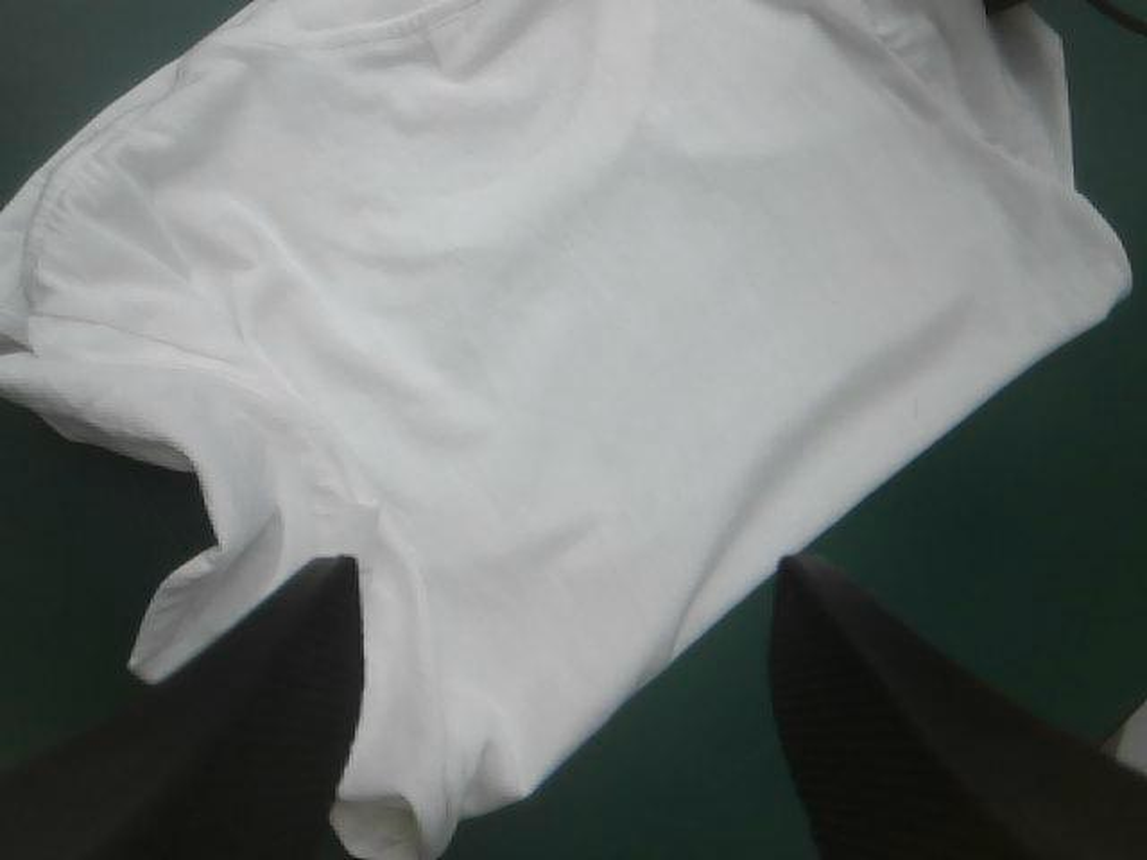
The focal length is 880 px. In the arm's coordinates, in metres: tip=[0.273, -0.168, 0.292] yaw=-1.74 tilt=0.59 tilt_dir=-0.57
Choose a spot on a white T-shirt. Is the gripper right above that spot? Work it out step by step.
White T-shirt: at (543, 309)
Spot straight below the gripper: (428, 575)
Error right in the picture ≈ 0.046 m
Error up in the picture ≈ 0.101 m
Picture right, in the arm's axes = (cos(yaw), sin(yaw)) = (cos(-1.74), sin(-1.74)) = (-0.168, -0.986)
Picture up, in the arm's axes = (-sin(yaw), cos(yaw)) = (0.986, -0.168)
Move = error right × picture right + error up × picture up = 0.046 × (-0.168, -0.986) + 0.101 × (0.986, -0.168) = (0.092, -0.062) m
Goal = tip + move = (0.273, -0.168) + (0.092, -0.062) = (0.365, -0.230) m
Length of the move = √(0.092² + (-0.062)²) = 0.111 m
Lined up (within 0.02 m)? 0.111 ≥ 0.02, so no
